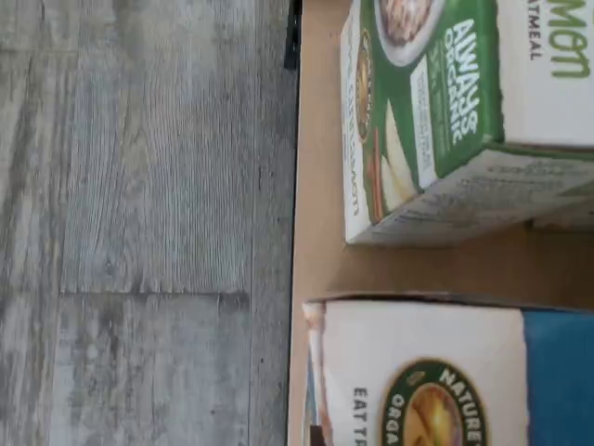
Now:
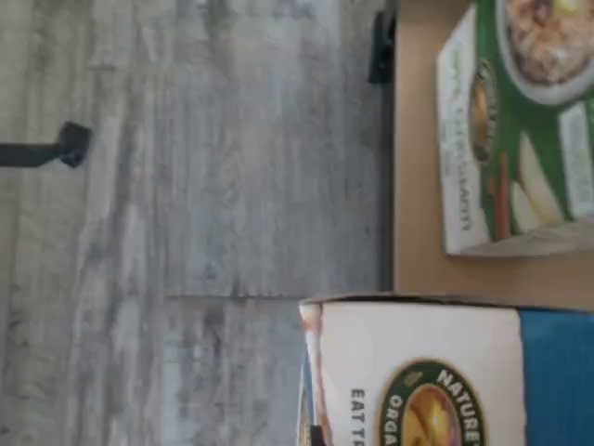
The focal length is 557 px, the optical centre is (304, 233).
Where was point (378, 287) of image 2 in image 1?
[290, 283]
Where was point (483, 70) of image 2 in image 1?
[364, 40]
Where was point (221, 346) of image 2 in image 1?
[118, 345]
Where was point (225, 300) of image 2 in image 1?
[125, 297]
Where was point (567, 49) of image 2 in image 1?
[415, 0]
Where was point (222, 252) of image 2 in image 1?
[123, 245]
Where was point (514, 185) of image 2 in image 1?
[383, 160]
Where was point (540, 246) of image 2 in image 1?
[426, 232]
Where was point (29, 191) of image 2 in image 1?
out of view
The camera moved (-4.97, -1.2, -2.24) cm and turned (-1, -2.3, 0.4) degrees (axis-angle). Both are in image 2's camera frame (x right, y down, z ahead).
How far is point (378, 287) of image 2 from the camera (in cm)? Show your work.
Same point in image 1: (290, 283)
Lens distortion: small
Corrected for the turn = (290, 283) rotated by (1, 2.3, -0.4) degrees = (313, 273)
Parallax in x = 313 - 378 = -65 px
Pixels from centre = 313 - 304 = 9 px
Depth = (focal length × move right - pixels from centre × move ahead) / parallax = (557 × (-4.97) - 9 × (-2.24)) / (-65) = (-2768.29 - (-20.16)) / (-65) = -2748.13 / (-65) = 42.3 cm
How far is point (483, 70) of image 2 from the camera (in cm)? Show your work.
Same point in image 1: (364, 40)
Lens distortion: small
Corrected for the turn = (364, 40) rotated by (1, 2.3, -0.4) degrees = (386, 28)
Parallax in x = 386 - 483 = -97 px
Pixels from centre = 386 - 304 = 82 px
Depth = (focal length × move right - pixels from centre × move ahead) / parallax = (557 × (-4.97) - 82 × (-2.24)) / (-97) = (-2768.29 - (-183.68)) / (-97) = -2584.61 / (-97) = 26.6 cm
